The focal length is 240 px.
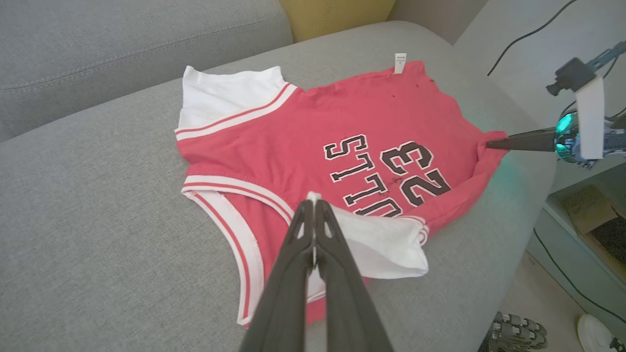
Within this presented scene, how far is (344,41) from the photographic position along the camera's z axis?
0.450 meters

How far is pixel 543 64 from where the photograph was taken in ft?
2.276

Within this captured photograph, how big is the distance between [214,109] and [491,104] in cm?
52.1

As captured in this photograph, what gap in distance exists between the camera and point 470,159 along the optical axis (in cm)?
35.9

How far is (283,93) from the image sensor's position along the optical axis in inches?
12.20

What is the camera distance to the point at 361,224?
0.150 m

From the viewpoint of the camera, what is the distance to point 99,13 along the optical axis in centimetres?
33.9

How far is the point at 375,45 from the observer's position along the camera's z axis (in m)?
0.461

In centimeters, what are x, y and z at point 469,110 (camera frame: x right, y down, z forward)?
(28.8, -14.1, 43.2)

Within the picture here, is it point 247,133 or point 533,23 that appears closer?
point 247,133

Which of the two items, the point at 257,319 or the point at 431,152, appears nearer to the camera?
the point at 257,319

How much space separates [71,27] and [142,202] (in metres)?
0.325

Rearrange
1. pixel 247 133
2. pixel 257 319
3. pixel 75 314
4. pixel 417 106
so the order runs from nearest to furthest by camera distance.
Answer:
pixel 257 319 < pixel 75 314 < pixel 247 133 < pixel 417 106

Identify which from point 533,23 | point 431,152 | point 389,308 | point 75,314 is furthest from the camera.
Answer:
point 533,23

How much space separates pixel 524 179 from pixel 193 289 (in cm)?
52.5

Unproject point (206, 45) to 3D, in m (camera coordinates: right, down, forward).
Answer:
(-0.189, -0.251, 0.417)

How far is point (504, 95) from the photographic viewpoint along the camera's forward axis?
519 mm

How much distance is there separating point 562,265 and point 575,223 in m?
0.165

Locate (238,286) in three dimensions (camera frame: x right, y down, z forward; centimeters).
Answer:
(-6.5, 8.7, 20.6)

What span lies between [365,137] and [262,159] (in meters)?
0.143

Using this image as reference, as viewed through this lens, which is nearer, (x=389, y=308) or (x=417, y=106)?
(x=389, y=308)

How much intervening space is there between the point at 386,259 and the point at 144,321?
0.189m

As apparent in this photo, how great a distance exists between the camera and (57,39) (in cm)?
30.8
